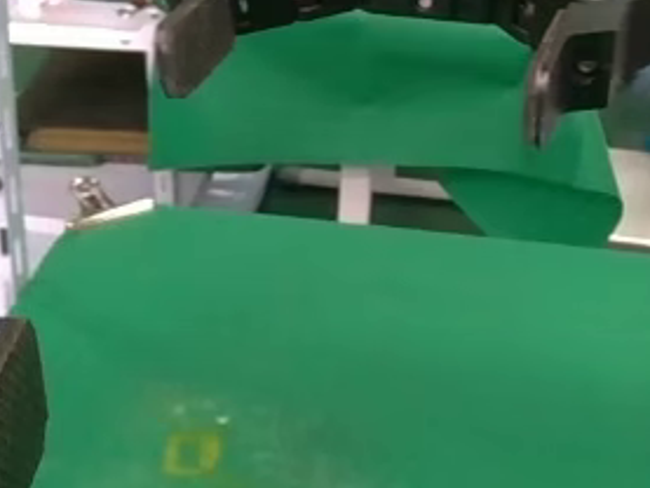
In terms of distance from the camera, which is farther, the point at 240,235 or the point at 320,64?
the point at 320,64

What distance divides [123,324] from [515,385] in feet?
0.859

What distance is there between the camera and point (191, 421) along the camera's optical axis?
23.85 inches

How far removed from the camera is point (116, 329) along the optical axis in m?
0.680

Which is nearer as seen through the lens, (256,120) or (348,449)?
(348,449)

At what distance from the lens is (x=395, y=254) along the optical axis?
79.1 cm

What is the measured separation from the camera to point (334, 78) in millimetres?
1402

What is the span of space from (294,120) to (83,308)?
75.9 cm

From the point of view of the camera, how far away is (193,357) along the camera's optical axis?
2.163ft

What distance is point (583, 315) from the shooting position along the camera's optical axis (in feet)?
2.413

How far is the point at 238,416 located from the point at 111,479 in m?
0.090

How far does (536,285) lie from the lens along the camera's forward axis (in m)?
0.765

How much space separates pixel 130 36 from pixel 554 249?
35.24 inches

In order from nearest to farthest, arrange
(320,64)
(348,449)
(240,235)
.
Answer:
(348,449)
(240,235)
(320,64)

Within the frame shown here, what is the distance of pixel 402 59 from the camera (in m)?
1.394

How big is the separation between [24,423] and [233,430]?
471 mm

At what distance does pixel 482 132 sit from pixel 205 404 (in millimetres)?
872

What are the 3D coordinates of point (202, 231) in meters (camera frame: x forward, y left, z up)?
(0.800, 0.096, 0.010)

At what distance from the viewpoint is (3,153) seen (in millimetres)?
686

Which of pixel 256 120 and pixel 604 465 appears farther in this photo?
pixel 256 120

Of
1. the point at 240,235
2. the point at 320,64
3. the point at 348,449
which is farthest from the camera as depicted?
the point at 320,64

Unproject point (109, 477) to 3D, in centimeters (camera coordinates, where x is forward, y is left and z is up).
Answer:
(56.0, 12.0, -13.0)

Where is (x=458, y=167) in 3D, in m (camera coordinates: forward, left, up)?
(1.422, -0.183, 0.104)
